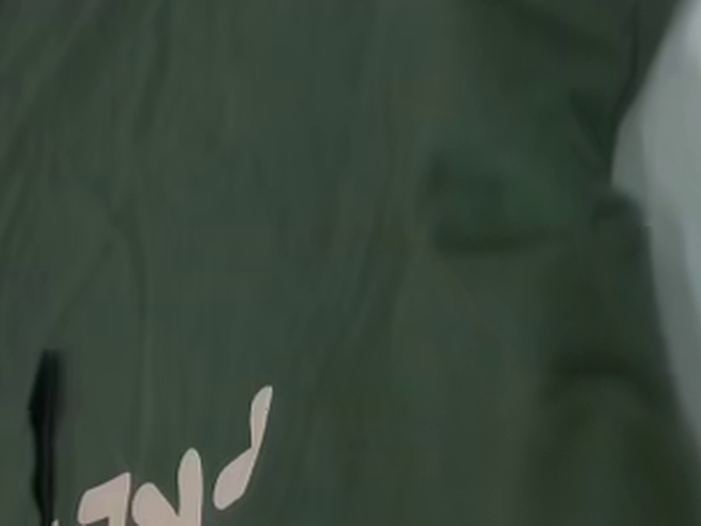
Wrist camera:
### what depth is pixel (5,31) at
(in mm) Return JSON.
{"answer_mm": 686}

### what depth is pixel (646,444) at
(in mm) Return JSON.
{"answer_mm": 253}

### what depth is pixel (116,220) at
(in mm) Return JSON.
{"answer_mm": 504}

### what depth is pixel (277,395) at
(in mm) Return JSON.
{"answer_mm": 374}

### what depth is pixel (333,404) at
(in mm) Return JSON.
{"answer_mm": 348}

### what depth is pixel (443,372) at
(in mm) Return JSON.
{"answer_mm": 312}

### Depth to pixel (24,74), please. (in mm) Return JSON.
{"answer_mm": 643}

